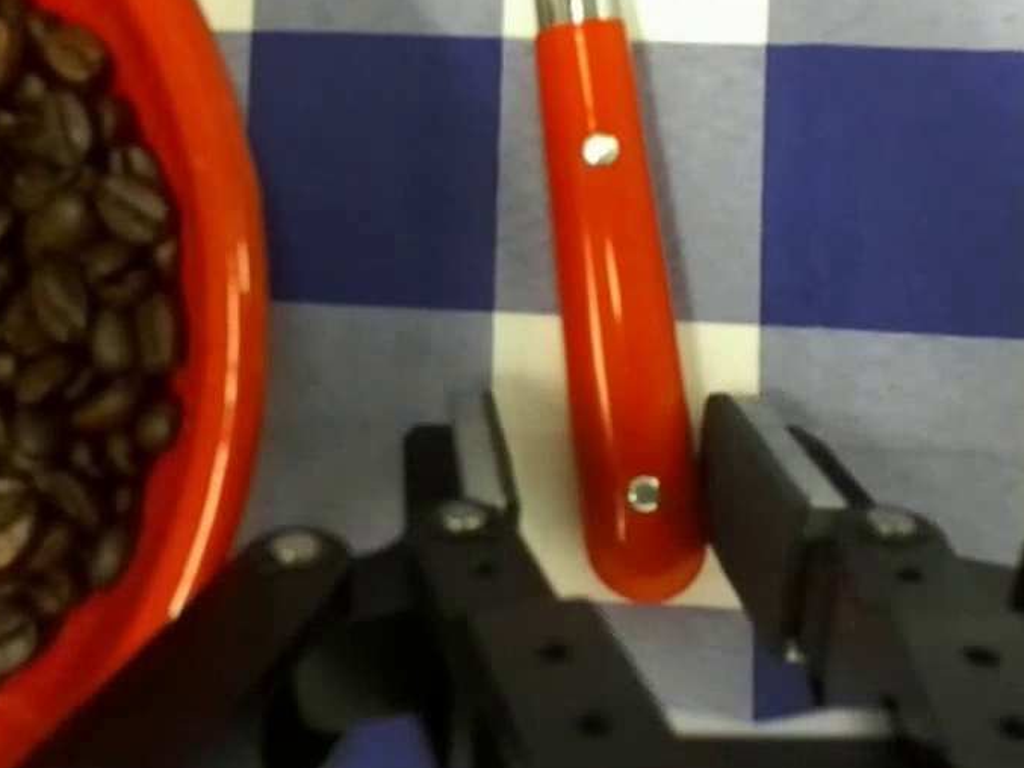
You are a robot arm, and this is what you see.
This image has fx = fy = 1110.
The handle at (613, 280) appears at a camera distance of 15.9 centimeters.
The estimated width of the handle at (613, 280) is 1.6 centimeters.
Taking its longest dimension, the handle at (613, 280) measures about 8.5 centimeters.
